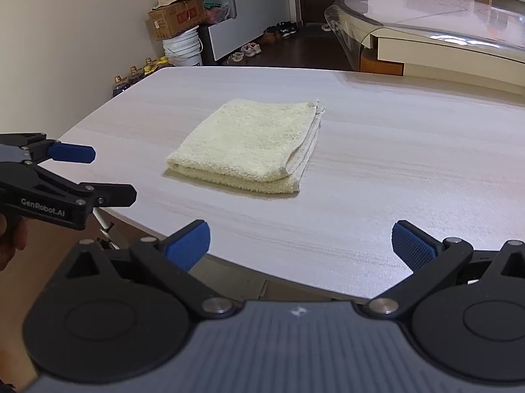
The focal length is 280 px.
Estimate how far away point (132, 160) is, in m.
0.32
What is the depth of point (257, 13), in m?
2.63
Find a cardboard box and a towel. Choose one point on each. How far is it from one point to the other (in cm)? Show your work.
Cardboard box: pixel (175, 18), depth ≈ 176.8 cm
Towel: pixel (253, 146), depth ≈ 29.4 cm
Difference across the image ≈ 134.9 cm
Depth difference = 176.8 - 29.4 = 147.4 cm
Straight-line distance = √(difference across the image² + depth difference²) = √(134.9² + 147.4²) = 199.8 cm
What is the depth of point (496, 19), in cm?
55.5
